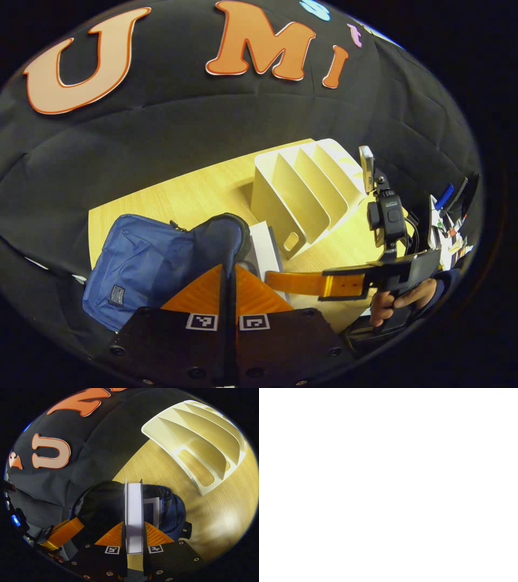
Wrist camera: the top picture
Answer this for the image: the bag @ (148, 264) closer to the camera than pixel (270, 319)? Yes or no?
No.
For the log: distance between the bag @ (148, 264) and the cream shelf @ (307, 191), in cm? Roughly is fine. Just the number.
40
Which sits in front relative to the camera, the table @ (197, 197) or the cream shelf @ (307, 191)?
cream shelf
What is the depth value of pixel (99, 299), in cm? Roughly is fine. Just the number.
16
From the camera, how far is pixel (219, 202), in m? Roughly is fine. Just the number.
0.53
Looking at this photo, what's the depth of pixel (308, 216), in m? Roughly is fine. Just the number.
0.43
